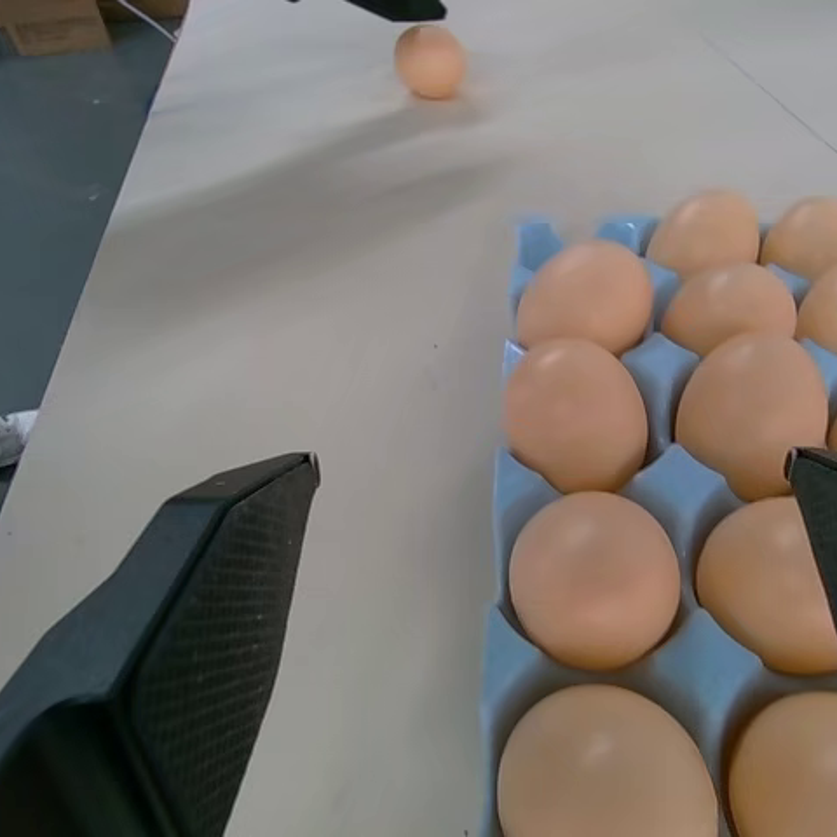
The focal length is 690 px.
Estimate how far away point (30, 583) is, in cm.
19.6
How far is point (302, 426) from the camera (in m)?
0.236
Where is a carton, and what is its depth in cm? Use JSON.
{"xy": [673, 480], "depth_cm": 17.3}
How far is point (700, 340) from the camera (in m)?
0.210
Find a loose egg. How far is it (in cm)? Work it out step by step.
Location: (429, 58)
Edge pixels: (396, 62), (466, 62)
Size in the image = 466 - 396 = 70 px
True size: about 4.1 cm
Depth = focal length * true size / size in the image = 690 * 4.1 / 70 = 40.4 cm
